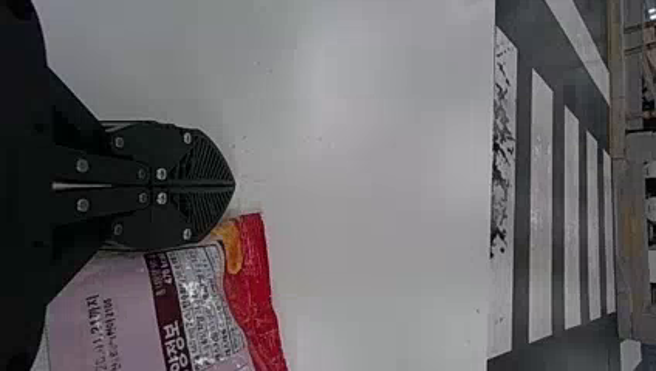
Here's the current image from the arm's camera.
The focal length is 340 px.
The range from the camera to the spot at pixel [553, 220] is 3.054 m.
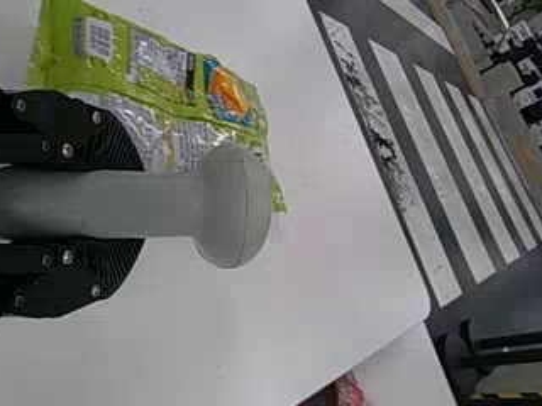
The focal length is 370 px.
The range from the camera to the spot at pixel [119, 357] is 0.249 m.
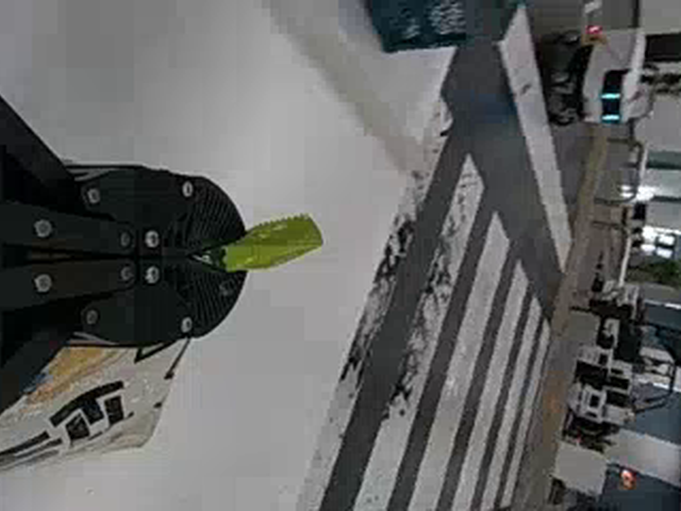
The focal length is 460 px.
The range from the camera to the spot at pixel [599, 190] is 6.737 m.
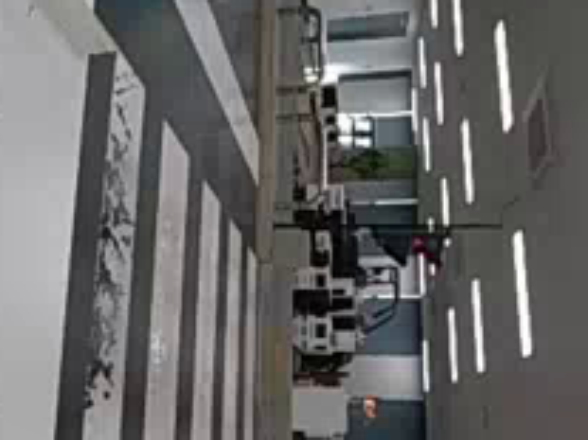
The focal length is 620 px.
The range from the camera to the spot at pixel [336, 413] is 8.774 m.
